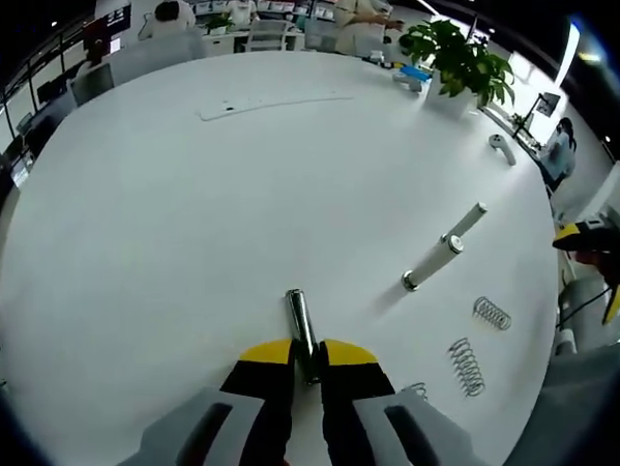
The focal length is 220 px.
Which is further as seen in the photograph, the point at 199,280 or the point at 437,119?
the point at 437,119

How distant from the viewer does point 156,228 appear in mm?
149

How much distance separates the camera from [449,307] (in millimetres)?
151

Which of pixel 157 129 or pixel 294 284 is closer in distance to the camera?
pixel 294 284

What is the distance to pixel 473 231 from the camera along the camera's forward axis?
214 mm

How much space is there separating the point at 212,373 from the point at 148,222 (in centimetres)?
13.3

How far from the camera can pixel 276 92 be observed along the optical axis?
34.0cm

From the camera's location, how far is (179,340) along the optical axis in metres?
0.108

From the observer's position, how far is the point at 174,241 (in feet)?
0.479

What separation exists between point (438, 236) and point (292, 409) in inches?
7.80

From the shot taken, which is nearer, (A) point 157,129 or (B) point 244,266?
(B) point 244,266

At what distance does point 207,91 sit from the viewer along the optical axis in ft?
1.064

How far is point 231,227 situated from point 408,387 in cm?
17.6

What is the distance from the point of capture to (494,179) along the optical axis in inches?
13.04

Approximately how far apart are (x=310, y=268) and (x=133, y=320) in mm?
136

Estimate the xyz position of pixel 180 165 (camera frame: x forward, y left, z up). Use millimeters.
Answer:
(195, 136, 73)

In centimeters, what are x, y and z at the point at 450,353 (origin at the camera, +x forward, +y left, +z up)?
(12.7, -11.1, -9.4)

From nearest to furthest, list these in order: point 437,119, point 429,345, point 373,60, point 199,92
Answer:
point 429,345 → point 199,92 → point 437,119 → point 373,60

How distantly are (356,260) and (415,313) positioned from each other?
0.206ft

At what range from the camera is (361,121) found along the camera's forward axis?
0.315 metres

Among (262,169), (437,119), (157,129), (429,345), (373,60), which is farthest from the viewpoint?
(373,60)

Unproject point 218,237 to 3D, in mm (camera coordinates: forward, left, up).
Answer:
(155, 69, -3)

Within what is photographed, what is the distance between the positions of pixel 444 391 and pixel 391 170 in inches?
9.34
